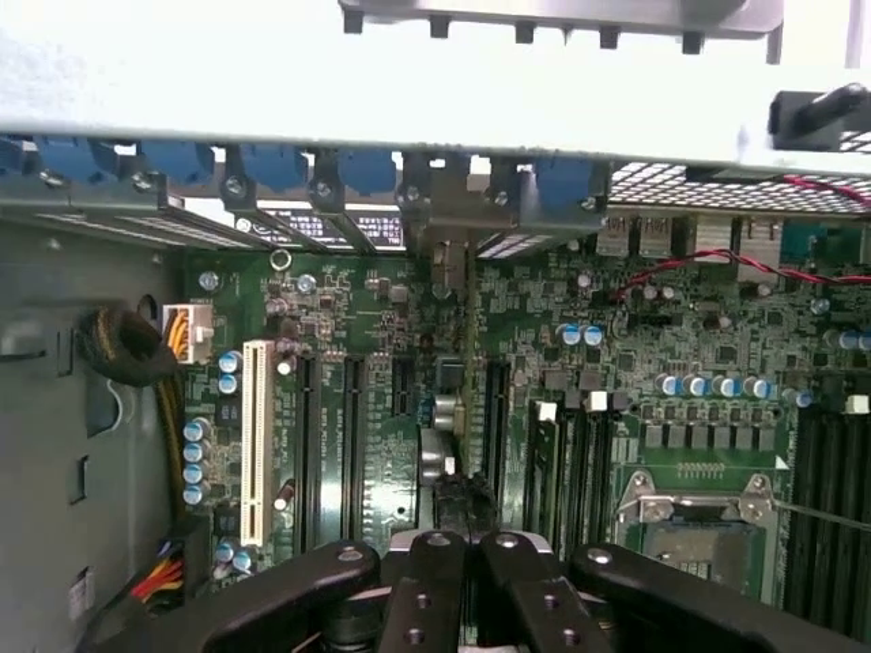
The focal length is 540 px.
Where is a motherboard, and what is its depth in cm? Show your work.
Pixel: (623, 414)
Endpoints: (186, 400), (799, 421)
Span in the image = √((799 − 186)² + (421 − 400)²) = 613 px
Real span ≈ 27.4 cm
Depth = focal length × real span / span in the image = 540 × 27.4 / 613 = 24.1 cm
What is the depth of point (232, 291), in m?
0.230
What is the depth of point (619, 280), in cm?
23.5
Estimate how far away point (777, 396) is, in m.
0.240
